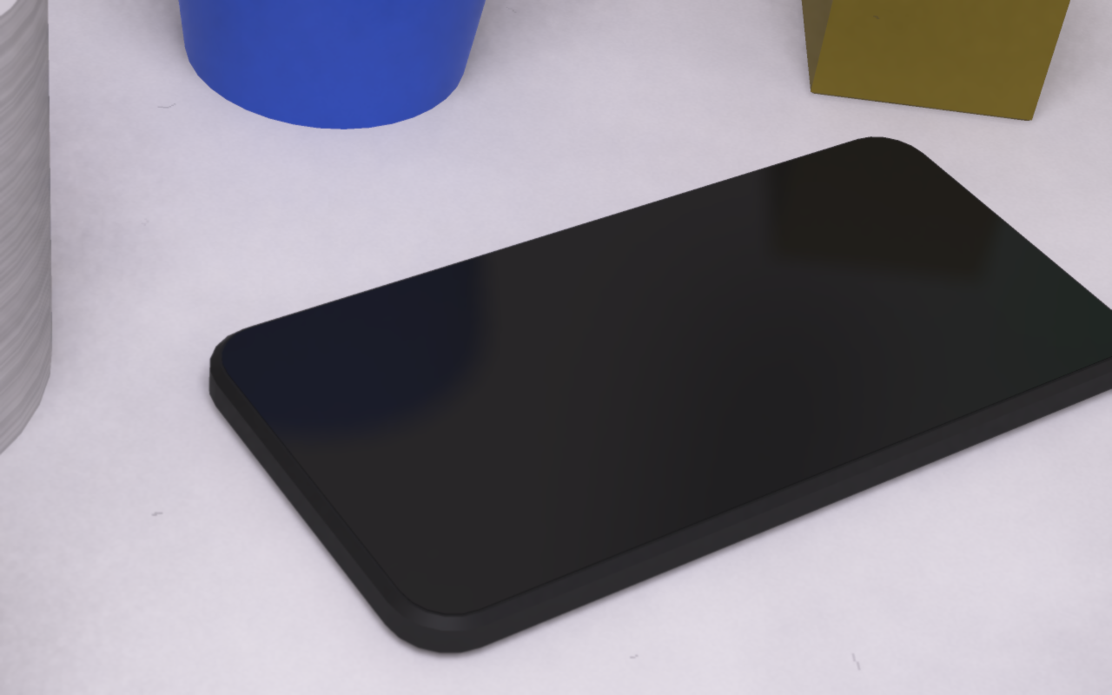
The actual distance between the surface at (1097, 37) and the phone at (654, 385) is close to 18 centimetres.
The scene depth at the phone at (654, 385) is 40 centimetres.
The surface at (974, 19) has a depth from the camera of 48 centimetres.
From the viewpoint of this photo, the surface at (216, 373) is 39 centimetres away.
From where the picture was taken, the surface at (580, 499) is about 37 centimetres away.
The z-distance from the camera to the surface at (1097, 37) is 52 centimetres.
